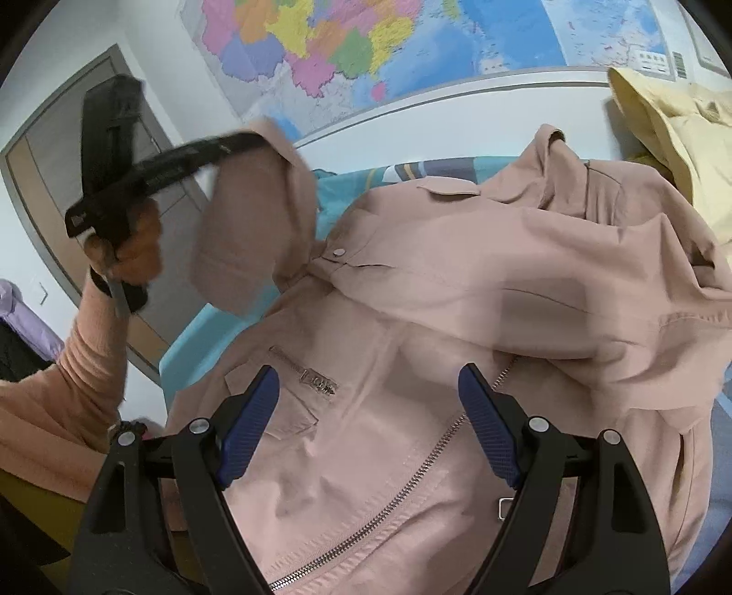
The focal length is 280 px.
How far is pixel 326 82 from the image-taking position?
0.388 meters

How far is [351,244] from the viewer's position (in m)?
0.300

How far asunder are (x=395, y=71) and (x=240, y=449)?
0.448 m

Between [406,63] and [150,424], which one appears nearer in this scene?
[406,63]

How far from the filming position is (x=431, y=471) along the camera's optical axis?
5.82 inches

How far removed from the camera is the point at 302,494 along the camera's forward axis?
0.155 meters

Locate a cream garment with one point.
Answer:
(677, 136)

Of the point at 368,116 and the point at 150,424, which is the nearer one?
the point at 368,116

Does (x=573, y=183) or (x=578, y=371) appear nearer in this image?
(x=578, y=371)

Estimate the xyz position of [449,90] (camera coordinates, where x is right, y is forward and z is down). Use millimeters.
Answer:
(113, 284, -278)

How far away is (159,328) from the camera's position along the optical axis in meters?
1.297

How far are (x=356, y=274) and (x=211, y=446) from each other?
0.223 metres

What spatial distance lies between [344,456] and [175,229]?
147.1 cm

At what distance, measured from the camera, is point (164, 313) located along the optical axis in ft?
4.241

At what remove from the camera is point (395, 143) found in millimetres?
421

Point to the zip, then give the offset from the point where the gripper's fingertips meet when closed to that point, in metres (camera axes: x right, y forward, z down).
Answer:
(412, 485), offset (0.028, 0.013, 0.075)

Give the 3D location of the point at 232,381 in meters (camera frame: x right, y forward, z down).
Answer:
(-0.129, 0.248, 0.078)

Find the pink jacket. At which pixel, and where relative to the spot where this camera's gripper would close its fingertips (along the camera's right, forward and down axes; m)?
[457,320], offset (0.068, 0.071, -0.022)

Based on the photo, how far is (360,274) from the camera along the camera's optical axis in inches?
10.71

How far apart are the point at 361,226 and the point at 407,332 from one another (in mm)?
141
